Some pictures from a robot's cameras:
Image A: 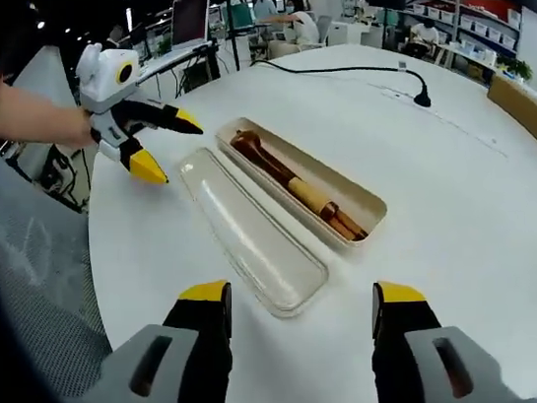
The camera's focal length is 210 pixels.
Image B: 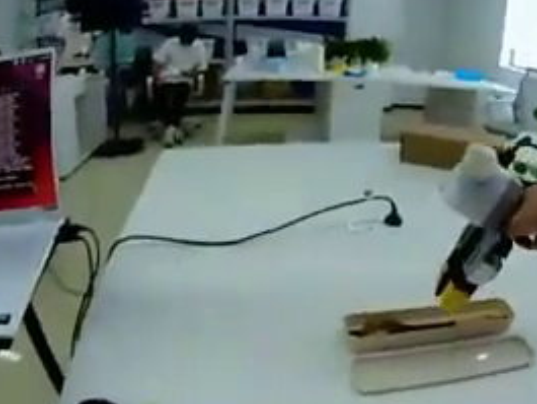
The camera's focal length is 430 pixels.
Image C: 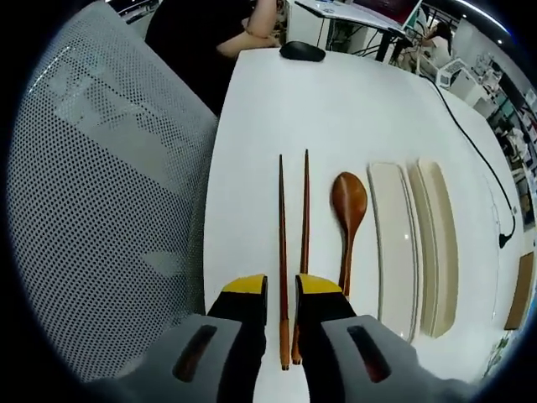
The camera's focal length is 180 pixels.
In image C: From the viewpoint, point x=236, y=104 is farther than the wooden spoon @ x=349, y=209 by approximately 7.2 cm.
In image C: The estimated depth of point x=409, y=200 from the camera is 17.7 cm.
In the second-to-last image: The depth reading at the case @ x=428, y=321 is 52.5 cm.
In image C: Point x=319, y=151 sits 20.2 cm from the camera.
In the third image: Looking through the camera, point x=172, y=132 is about 16.8 cm away.
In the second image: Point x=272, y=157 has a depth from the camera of 124.0 cm.
